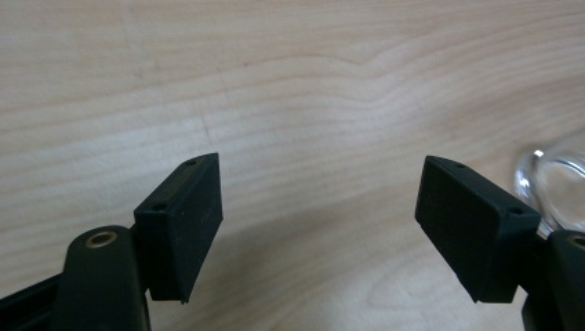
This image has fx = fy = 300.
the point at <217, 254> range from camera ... 5.1 inches
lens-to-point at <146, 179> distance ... 5.3 inches
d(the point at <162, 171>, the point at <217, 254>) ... 1.8 inches
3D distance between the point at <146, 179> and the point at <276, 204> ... 2.3 inches
